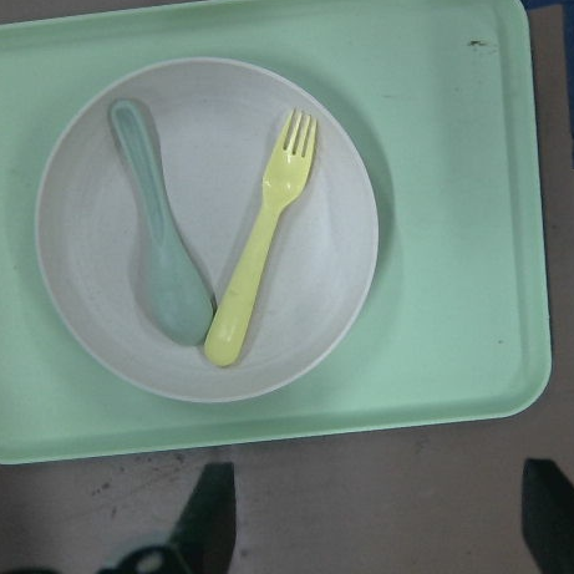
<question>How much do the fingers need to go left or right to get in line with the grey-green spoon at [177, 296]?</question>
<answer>left: 4.3 in</answer>
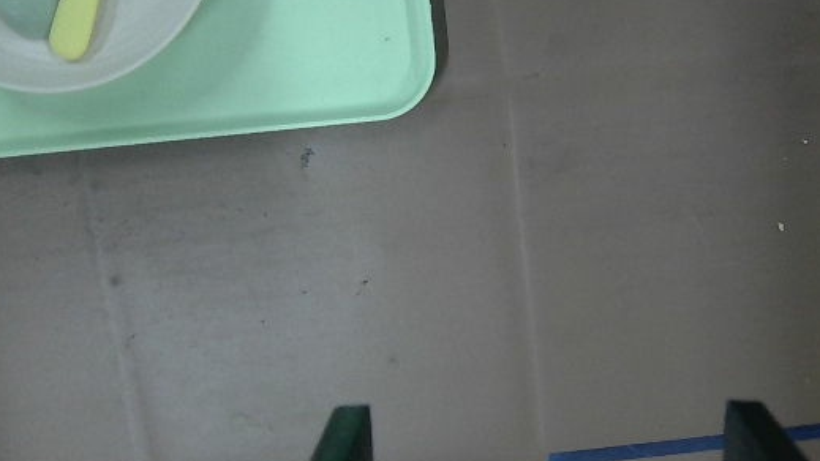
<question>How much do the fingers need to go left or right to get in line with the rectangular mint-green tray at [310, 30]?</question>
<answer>left: 4.6 in</answer>
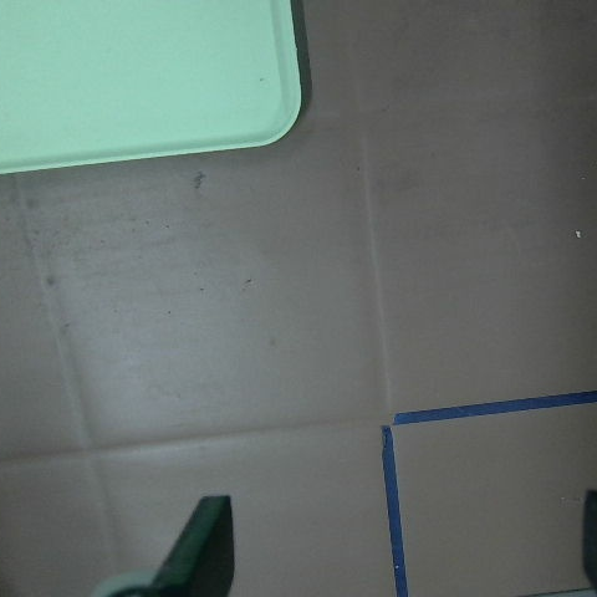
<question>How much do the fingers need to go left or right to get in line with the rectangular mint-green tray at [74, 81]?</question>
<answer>left: 8.3 in</answer>
